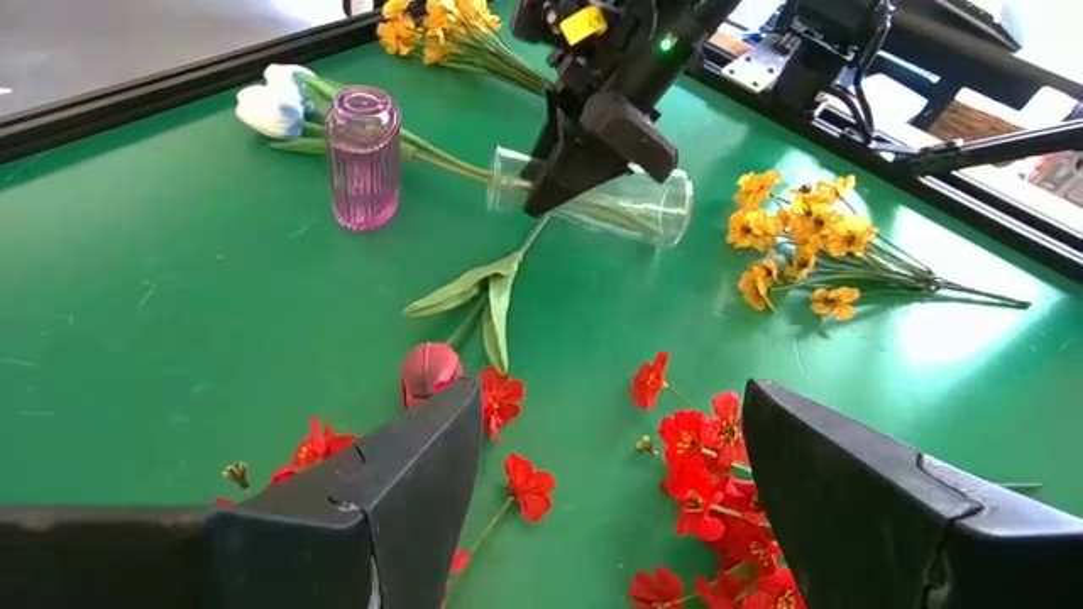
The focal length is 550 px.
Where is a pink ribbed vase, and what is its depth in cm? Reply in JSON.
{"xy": [359, 156], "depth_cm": 34.1}
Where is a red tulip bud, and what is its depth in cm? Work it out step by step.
Location: (432, 371)
Endpoints: (400, 383), (457, 353)
Apparent span = √((457 - 400)² + (383 - 353)²) = 64 px
Physical span ≈ 3.6 cm
Depth = focal length × physical span / apparent span = 550 × 3.6 / 64 = 30.9 cm
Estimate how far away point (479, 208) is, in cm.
42.6
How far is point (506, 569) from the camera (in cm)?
26.7
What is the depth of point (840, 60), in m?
0.569
